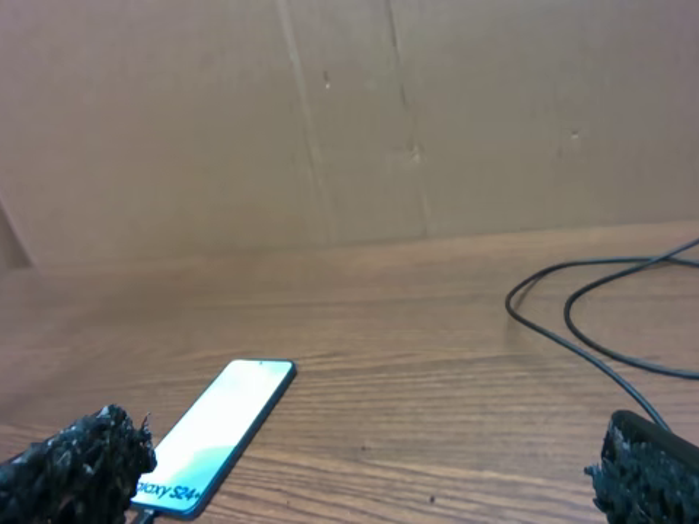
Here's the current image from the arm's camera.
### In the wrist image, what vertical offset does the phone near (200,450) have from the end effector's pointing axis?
209 mm down

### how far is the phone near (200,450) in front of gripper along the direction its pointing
192 mm

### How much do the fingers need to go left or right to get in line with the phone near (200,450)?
135 mm to the left

